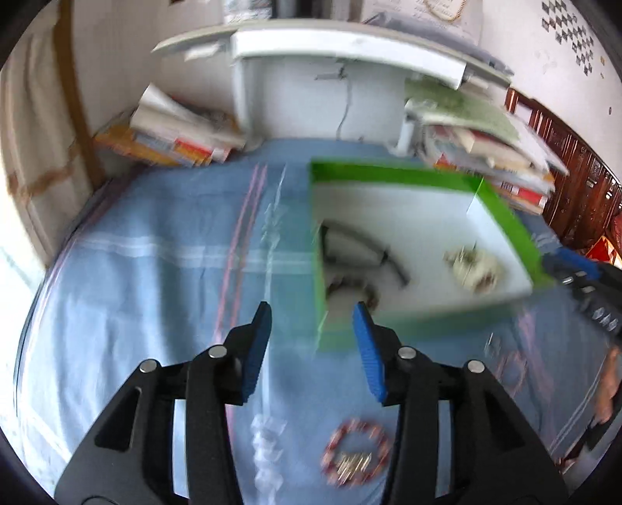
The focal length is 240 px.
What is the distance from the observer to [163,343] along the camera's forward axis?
185mm

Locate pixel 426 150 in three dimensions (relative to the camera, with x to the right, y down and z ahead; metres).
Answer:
(0.256, -0.214, 0.458)

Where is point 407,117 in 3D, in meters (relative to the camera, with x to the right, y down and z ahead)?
(0.131, -0.176, 0.271)

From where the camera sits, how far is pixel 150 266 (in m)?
0.241

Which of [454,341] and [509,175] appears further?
[509,175]

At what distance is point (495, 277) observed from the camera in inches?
8.37

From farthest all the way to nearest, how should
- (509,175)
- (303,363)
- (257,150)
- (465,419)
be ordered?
(257,150) > (509,175) > (303,363) > (465,419)

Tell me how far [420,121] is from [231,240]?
0.294 metres

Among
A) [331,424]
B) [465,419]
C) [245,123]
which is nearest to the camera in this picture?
[465,419]

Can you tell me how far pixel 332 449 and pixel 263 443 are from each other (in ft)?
0.179

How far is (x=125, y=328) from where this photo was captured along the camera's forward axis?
19.0 cm

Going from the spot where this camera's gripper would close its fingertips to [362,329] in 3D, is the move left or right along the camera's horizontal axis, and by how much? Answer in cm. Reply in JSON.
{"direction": "right", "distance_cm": 2.2}

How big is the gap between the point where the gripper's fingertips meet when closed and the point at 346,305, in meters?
0.105

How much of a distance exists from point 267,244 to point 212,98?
39.8 cm

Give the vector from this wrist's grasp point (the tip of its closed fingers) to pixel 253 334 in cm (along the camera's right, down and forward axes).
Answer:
(-2.2, -0.1, -4.4)

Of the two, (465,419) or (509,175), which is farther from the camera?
(509,175)

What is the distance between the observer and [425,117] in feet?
0.855

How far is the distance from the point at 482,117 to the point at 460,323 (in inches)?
12.00

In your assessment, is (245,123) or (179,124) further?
(245,123)

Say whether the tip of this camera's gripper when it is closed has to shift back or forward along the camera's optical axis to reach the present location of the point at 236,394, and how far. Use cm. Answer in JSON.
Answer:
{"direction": "back", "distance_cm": 6.9}

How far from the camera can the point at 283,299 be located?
23.4 centimetres

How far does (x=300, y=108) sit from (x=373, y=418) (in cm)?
55.8

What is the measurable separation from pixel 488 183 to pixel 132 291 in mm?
507

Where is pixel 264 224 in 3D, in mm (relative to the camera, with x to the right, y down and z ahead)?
(-59, -28, 303)

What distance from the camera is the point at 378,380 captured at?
0.068 meters

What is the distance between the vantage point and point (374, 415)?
0.521ft

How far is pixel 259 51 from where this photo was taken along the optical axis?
172 mm
